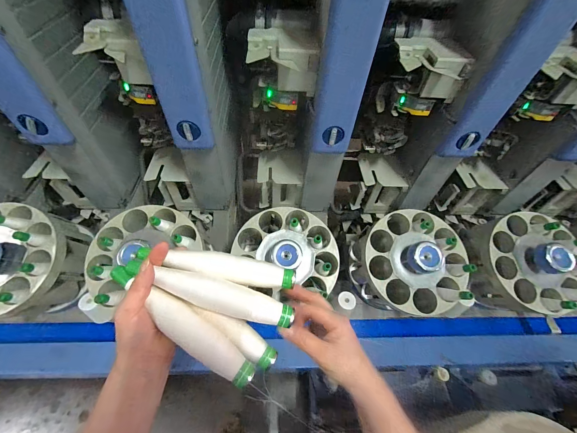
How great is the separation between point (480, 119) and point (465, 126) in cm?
2.7

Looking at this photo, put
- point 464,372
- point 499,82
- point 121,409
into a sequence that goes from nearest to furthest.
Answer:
point 121,409
point 499,82
point 464,372

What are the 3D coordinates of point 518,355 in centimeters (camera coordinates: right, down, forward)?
(92.4, 55.8, 103.4)

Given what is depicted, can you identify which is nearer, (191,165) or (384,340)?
(191,165)

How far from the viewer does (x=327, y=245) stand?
59.9cm

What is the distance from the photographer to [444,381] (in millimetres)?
977

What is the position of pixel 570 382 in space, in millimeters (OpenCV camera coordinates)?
(1127, 665, 1031)

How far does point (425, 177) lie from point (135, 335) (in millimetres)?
707

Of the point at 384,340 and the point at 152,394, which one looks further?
the point at 384,340

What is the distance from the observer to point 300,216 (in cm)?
62.3

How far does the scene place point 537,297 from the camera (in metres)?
0.580

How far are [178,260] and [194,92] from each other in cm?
33.3

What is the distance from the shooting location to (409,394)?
3.301ft

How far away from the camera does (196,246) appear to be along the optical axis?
58.5 centimetres

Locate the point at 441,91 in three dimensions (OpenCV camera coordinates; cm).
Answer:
(31.7, -25.9, 53.4)

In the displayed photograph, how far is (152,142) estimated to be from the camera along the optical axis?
2.228ft

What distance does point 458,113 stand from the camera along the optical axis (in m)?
0.544

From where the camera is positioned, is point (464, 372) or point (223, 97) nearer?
point (223, 97)

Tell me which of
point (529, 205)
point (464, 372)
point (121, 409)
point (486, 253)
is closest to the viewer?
point (121, 409)

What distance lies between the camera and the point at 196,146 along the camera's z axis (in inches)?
22.54

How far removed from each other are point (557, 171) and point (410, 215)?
15.18 inches

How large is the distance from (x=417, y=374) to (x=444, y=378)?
92mm

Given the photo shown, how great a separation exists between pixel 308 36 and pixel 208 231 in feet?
1.866
